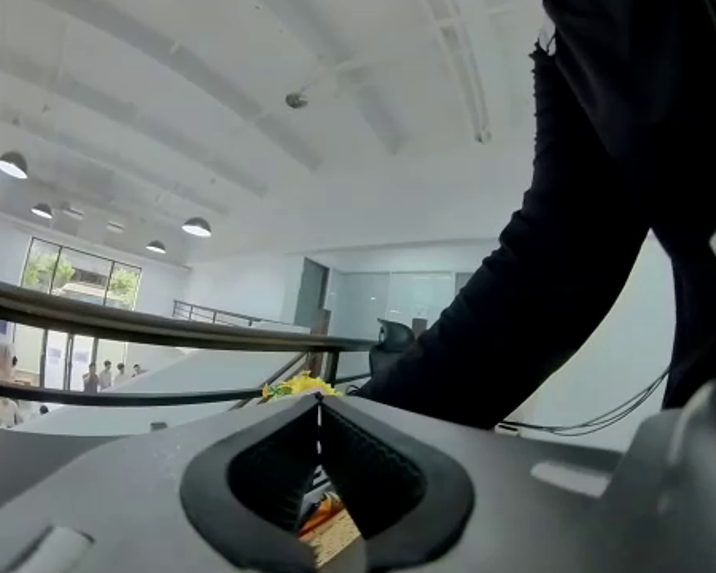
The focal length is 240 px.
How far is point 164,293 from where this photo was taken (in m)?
5.427

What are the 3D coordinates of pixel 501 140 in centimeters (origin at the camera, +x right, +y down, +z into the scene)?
(176.5, -171.0, 244.4)

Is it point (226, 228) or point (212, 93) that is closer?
point (212, 93)

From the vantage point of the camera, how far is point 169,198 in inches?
167.11

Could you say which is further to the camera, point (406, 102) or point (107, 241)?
point (107, 241)

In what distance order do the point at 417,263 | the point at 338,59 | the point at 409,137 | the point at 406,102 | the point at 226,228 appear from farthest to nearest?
the point at 226,228
the point at 417,263
the point at 409,137
the point at 406,102
the point at 338,59

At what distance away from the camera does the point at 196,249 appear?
5962 mm

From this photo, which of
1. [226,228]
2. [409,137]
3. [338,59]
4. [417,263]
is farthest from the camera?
[226,228]

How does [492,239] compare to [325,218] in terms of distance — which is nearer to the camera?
[492,239]

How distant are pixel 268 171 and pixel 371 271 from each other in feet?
9.508

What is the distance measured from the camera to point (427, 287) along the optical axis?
4.551 meters

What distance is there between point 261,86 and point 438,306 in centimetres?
437.7

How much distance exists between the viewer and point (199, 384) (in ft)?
6.178

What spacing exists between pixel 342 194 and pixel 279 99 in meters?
1.637

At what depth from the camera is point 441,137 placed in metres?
2.823

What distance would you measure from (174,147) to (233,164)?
108.4 cm

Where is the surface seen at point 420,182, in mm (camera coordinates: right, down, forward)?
(831, -1335, 2944)

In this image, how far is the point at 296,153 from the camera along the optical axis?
3366mm

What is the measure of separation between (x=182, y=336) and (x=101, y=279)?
7368 millimetres

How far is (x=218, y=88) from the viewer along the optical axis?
215.4 centimetres

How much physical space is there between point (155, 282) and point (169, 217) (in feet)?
6.287

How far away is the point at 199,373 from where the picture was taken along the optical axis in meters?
1.912

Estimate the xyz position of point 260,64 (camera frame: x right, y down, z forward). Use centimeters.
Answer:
(-100.6, -249.5, 194.1)
